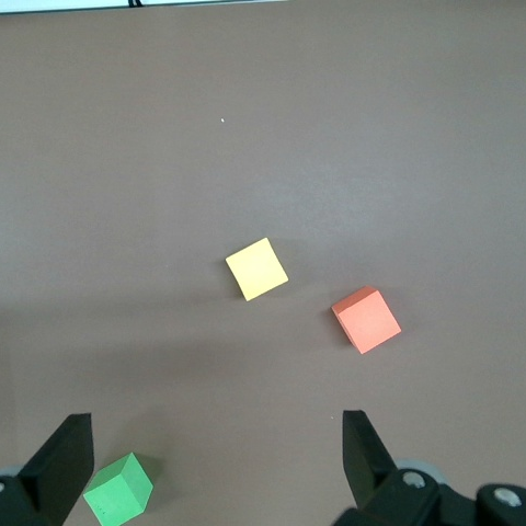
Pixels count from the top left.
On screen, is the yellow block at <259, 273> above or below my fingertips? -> Above.
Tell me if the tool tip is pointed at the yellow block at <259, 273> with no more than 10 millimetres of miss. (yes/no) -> No.
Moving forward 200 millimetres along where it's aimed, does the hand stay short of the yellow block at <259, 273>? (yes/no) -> Yes.
